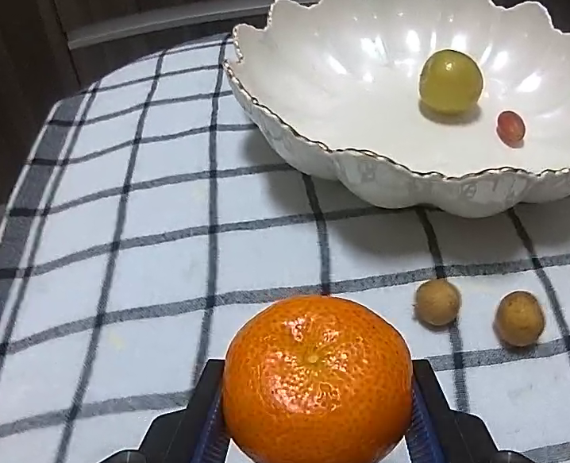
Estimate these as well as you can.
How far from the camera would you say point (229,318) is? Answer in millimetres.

241 mm.

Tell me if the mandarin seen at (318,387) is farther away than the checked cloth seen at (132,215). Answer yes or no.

No.

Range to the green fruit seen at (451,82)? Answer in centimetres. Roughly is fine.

31 cm.

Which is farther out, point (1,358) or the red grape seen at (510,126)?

The red grape seen at (510,126).

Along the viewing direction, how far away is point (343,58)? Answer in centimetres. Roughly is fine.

39 cm.

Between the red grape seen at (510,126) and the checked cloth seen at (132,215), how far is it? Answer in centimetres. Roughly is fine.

26 cm.

